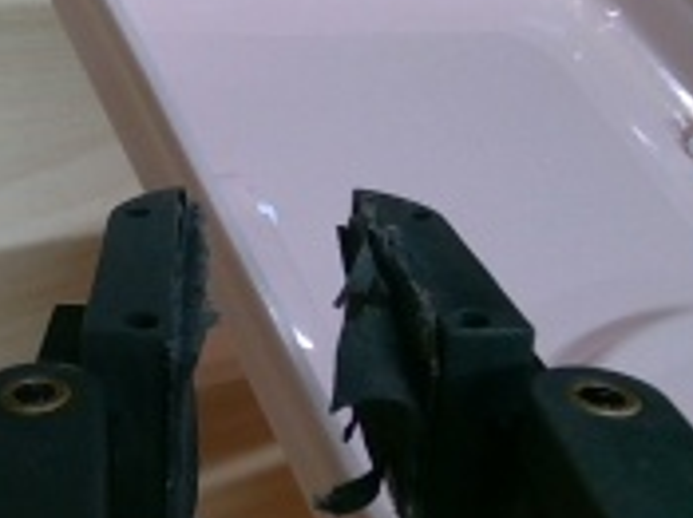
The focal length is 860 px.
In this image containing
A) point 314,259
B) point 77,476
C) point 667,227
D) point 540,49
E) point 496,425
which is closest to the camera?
point 77,476

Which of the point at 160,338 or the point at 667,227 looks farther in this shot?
the point at 667,227

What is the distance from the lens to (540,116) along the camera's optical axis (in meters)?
0.25

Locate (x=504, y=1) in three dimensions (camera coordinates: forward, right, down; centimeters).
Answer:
(27.6, 4.8, -8.0)

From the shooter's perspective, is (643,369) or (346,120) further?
(346,120)

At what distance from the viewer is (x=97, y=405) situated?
0.221ft

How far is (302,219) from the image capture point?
181mm

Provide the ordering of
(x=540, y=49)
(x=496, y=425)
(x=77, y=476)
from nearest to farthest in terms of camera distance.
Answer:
(x=77, y=476) → (x=496, y=425) → (x=540, y=49)

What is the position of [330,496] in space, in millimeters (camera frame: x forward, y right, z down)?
(96, -2, 26)

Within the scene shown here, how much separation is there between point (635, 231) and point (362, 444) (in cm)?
16.4

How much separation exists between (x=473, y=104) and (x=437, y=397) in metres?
0.17

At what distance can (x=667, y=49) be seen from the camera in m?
0.29

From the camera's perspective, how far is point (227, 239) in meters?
0.11

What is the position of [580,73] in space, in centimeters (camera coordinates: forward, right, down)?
(27.7, 7.0, -5.7)

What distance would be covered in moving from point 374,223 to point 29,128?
179 millimetres

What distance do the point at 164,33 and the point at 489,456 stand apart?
13.6 centimetres

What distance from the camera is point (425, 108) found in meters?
0.23

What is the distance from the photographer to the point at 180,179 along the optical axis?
121 millimetres

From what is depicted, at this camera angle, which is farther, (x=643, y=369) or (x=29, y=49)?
(x=29, y=49)

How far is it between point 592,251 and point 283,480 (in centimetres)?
10.3

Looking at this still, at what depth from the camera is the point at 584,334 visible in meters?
0.20

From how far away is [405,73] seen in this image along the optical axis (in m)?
0.23

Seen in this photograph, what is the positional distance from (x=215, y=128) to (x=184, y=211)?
88 mm
